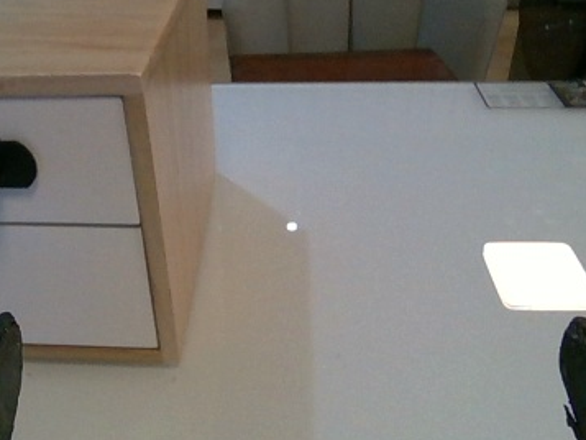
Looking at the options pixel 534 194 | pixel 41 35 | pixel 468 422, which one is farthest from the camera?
pixel 534 194

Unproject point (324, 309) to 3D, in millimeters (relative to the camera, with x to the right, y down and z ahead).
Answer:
(23, 69, 512)

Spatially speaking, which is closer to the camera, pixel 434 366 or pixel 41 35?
pixel 41 35

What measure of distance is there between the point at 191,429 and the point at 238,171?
1.040 feet

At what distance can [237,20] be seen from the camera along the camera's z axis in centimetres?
111.7

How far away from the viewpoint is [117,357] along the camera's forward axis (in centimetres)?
44.3

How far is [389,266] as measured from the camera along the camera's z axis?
1.833ft

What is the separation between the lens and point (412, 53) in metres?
1.17

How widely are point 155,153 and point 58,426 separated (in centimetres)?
19.1

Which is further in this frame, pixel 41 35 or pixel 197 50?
pixel 197 50

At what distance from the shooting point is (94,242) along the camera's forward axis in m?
0.38

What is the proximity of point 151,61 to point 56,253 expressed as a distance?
13.2 cm

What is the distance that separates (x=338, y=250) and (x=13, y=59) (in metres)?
0.33

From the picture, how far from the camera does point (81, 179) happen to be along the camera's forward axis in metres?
0.35

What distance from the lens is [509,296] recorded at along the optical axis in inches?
21.03

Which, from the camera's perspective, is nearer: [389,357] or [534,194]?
[389,357]

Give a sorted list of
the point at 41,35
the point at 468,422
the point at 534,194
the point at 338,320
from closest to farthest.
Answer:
the point at 41,35, the point at 468,422, the point at 338,320, the point at 534,194

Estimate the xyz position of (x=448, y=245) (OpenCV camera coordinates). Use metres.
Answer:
(0.135, 0.022, 0.584)

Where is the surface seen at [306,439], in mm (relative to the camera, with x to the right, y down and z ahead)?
(8, 137, 418)

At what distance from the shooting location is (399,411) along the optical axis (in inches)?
17.30

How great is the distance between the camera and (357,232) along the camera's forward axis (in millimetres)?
596

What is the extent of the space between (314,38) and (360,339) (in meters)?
0.80

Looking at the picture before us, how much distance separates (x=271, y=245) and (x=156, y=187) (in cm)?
23.0
